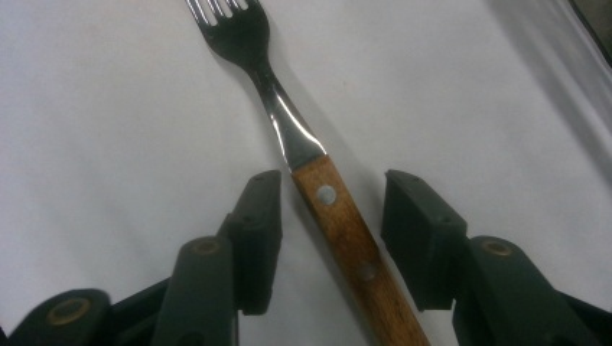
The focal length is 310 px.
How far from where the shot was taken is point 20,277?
0.12m

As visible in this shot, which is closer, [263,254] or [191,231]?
[263,254]

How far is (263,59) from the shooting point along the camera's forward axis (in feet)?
0.36

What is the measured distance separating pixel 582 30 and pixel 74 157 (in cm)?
19.8

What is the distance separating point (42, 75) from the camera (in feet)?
0.39

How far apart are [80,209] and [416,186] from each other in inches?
4.73

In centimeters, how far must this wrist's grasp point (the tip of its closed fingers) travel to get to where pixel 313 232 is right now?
1.7

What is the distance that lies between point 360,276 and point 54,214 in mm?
115

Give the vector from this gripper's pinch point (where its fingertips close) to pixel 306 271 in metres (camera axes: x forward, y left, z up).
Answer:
(0.004, 0.008, -0.030)

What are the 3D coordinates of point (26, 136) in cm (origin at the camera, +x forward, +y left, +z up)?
(11.8, 10.6, 1.4)

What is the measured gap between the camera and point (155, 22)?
0.12m

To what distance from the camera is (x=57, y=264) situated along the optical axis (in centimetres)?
11.7

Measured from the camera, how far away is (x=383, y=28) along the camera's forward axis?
11.9 cm

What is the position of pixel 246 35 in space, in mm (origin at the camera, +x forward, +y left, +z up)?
(112, 21, 49)

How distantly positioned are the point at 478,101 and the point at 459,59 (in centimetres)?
1.7

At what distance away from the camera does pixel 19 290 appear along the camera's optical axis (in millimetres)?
117

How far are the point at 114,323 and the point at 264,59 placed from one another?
0.290 ft

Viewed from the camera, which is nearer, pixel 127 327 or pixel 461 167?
pixel 127 327

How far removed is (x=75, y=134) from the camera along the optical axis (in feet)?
0.39

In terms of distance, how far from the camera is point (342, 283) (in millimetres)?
116

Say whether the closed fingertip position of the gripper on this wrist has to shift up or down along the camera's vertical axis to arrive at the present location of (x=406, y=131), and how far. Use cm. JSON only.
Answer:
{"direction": "up", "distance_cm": 2.2}

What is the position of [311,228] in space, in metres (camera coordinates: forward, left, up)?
(0.117, -0.002, -0.021)

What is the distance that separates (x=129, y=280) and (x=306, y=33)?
0.12 m

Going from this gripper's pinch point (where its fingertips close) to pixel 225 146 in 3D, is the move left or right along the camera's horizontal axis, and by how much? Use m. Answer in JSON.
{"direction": "left", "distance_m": 0.039}
